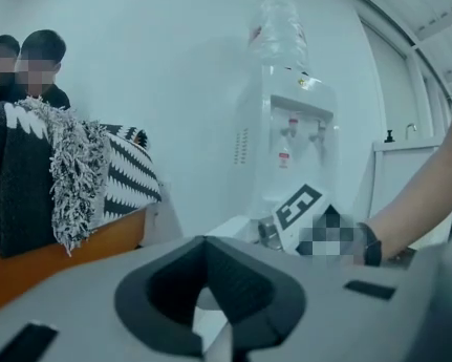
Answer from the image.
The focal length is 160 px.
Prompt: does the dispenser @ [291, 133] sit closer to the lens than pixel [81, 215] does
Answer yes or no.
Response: No.

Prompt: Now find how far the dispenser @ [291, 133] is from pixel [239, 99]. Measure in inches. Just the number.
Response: 12.7

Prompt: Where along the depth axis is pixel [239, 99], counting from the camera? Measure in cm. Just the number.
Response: 61.9

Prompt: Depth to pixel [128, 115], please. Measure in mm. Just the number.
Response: 610

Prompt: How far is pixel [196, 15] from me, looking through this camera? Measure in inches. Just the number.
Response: 23.9

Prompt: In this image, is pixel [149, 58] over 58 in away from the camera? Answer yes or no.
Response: No.

